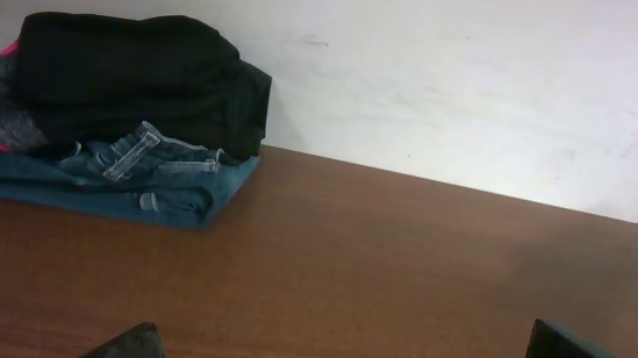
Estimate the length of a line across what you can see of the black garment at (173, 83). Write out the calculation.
Real size ≈ 28.4 cm
Endpoints: (18, 69), (269, 93)
Apparent size = √((269 − 18)² + (93 − 69)²) = 252 px
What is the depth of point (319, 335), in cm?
31.3
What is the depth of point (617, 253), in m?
0.57
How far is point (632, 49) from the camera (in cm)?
55.2
